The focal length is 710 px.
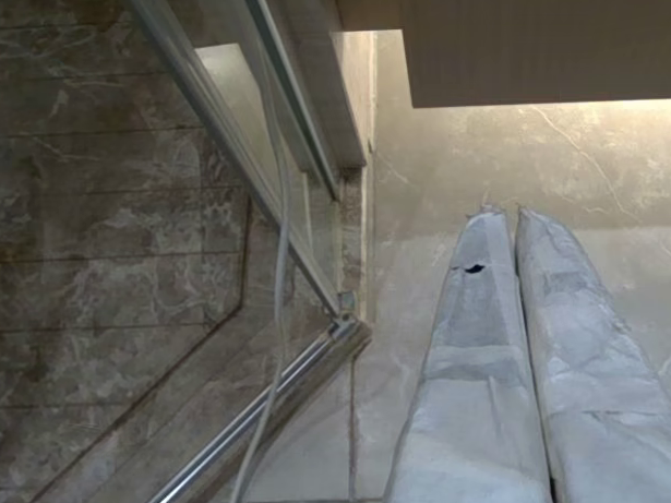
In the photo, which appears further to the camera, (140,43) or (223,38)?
(140,43)

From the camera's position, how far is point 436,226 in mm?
787

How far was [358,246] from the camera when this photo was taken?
2.494ft

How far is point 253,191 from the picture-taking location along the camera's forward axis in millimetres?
445

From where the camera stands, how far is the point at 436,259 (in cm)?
77.3

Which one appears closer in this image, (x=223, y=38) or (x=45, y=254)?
(x=223, y=38)

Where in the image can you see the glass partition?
(22, 191)

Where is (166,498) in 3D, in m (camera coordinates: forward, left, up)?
(0.679, 0.156, -0.230)

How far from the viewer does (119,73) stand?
2.942ft

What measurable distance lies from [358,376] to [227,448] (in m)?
0.145

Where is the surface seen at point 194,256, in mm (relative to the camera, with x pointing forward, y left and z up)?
(790, 150, -8)

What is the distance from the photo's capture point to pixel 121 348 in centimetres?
75.8

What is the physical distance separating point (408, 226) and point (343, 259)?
9.0 cm

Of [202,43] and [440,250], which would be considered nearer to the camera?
[202,43]

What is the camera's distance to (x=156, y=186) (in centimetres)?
83.2

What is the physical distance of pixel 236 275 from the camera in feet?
2.553

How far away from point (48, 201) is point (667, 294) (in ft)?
2.252

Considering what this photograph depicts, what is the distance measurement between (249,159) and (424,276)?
376mm
